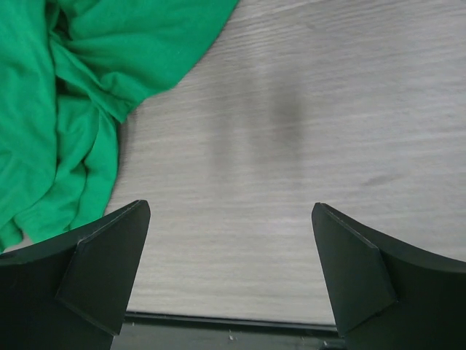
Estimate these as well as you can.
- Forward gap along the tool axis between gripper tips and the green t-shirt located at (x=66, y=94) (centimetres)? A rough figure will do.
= 12
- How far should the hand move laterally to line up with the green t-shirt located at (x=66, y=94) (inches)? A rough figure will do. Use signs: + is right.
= -5
